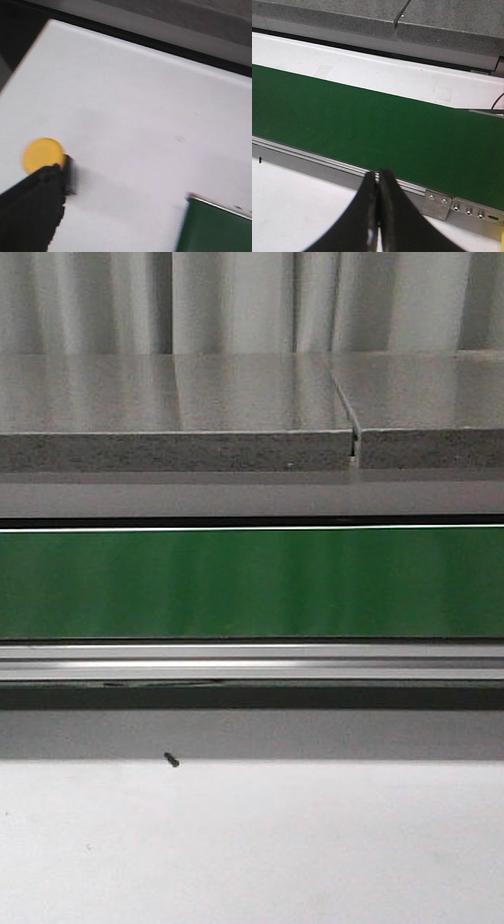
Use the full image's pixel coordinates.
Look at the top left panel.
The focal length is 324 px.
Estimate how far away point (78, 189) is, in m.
0.35
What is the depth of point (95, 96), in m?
0.41
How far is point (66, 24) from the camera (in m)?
0.47
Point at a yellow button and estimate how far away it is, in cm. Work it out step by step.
Pixel: (43, 154)
Opposite edges: (22, 157), (64, 152)
Size in pixels = sqrt((64 - 22)**2 + (157 - 152)**2) = 42 px
True size ~ 3.6 cm
Distance = focal length * true size / size in pixels = 324 * 3.6 / 42 = 27.8 cm
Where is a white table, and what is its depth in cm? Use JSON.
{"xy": [158, 119], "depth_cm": 39.8}
